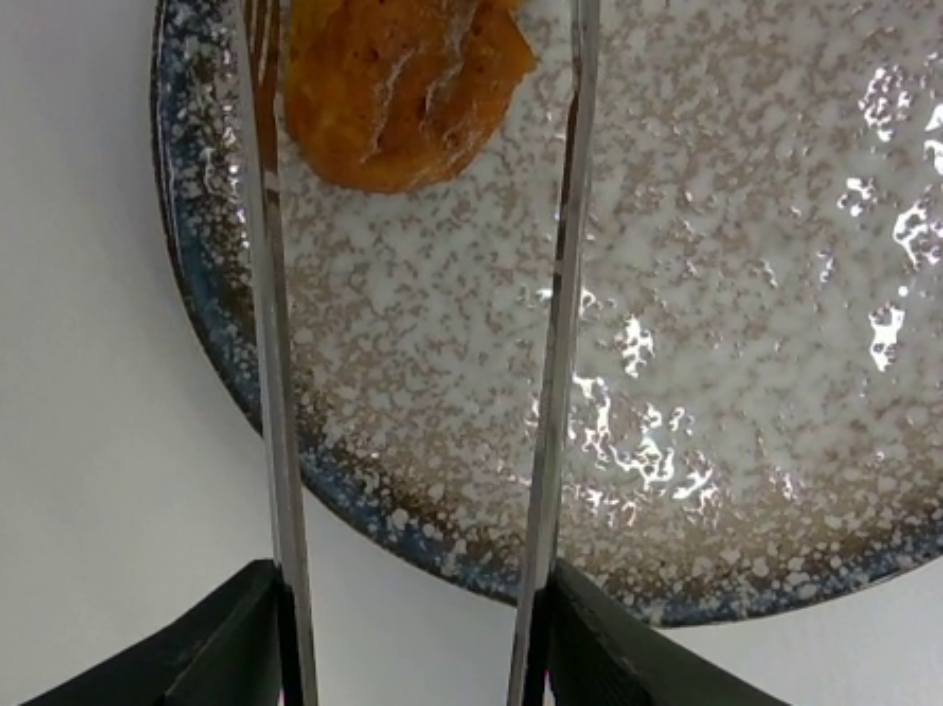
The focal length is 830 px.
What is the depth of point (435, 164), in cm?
21.6
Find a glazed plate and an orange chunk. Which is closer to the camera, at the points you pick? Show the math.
Glazed plate: at (901, 219), depth ≈ 22.2 cm
Orange chunk: at (403, 60), depth ≈ 18.9 cm
Compare the depths: 18.9 < 22.2
Answer: orange chunk
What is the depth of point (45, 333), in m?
0.260
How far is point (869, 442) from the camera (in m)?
0.243
